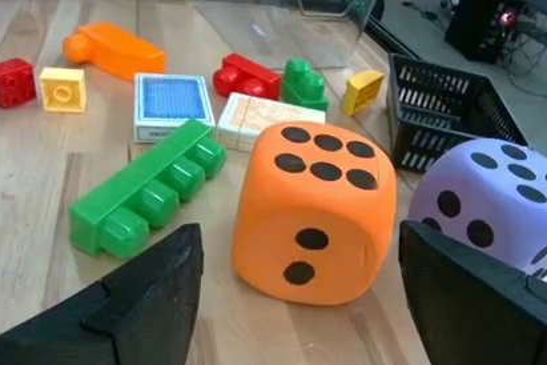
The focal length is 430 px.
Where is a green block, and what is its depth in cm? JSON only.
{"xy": [132, 203], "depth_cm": 26.8}
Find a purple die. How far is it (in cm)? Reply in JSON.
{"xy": [497, 196], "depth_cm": 24.2}
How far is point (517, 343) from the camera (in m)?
0.063
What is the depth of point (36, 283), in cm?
23.9
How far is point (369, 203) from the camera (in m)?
0.217
